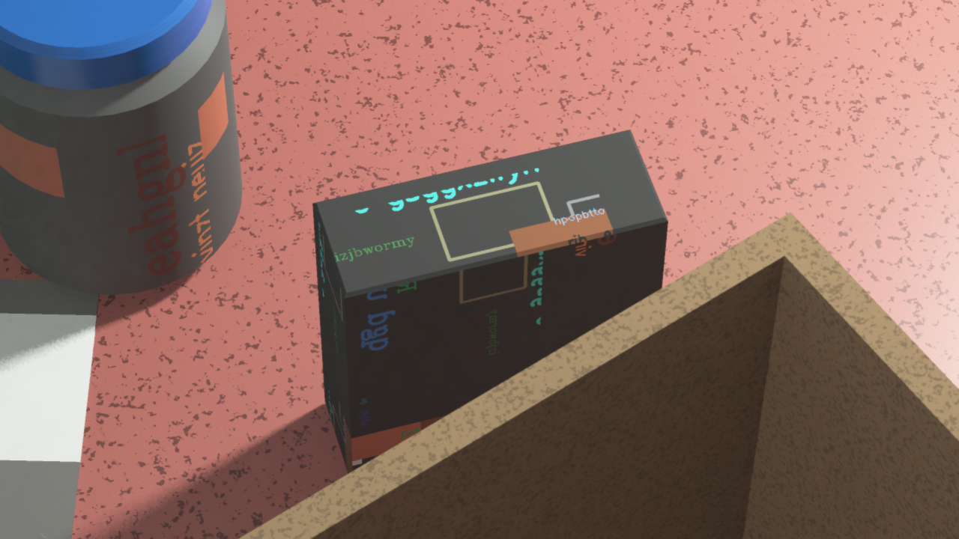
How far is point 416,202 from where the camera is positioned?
0.711m

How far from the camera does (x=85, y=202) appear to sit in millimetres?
759

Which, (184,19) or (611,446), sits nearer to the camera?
(611,446)

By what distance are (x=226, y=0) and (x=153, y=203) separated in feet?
0.358

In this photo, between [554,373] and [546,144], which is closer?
[554,373]

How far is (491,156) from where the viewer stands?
825 mm

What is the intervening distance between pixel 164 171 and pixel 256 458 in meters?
0.075

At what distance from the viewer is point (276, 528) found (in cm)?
50.3

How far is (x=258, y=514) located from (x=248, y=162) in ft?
0.355

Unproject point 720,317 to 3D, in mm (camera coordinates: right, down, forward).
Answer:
(41, 8, 537)

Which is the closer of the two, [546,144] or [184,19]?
[184,19]

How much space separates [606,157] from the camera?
71.9 centimetres

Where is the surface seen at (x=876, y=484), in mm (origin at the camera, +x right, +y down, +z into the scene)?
(70, 38, 549)

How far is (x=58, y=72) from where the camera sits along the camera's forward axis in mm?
722

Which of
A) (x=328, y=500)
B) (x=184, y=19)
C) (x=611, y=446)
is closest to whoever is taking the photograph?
(x=328, y=500)

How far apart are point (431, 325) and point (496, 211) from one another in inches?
1.20

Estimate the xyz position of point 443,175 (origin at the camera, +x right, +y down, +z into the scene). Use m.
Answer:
(-0.008, -0.022, 0.716)

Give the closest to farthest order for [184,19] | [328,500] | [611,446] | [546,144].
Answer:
1. [328,500]
2. [611,446]
3. [184,19]
4. [546,144]

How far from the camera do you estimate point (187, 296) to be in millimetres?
799

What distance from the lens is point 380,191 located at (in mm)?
713

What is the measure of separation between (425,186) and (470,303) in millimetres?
29

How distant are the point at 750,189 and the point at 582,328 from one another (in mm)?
103

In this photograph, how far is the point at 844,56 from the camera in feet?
2.775
